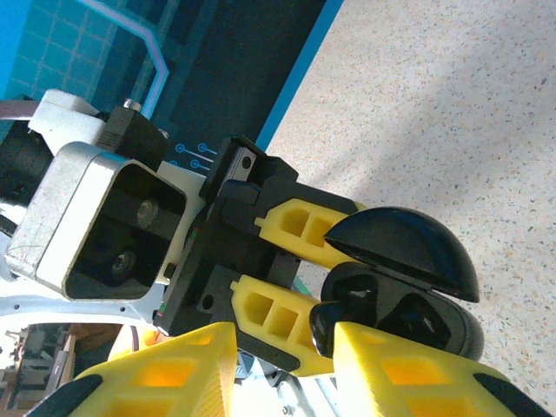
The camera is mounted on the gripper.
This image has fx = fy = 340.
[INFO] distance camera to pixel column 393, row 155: 38.4 centimetres.
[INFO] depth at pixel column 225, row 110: 66.9 centimetres.
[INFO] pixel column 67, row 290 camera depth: 8.7 centimetres.
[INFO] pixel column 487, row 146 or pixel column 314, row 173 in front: Pixel column 487, row 146.
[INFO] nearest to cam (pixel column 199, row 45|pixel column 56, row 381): Pixel column 199, row 45.
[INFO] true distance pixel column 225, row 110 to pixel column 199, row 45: 12.3 centimetres.
